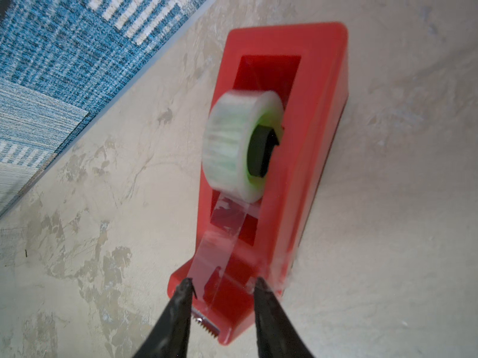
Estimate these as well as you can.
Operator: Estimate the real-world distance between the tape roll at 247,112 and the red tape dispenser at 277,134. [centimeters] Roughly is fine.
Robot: around 2 cm
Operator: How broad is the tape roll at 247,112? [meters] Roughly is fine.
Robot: around 0.03 m
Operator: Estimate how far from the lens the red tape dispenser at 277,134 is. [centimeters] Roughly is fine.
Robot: around 9 cm
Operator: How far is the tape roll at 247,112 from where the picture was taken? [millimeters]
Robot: around 85 mm
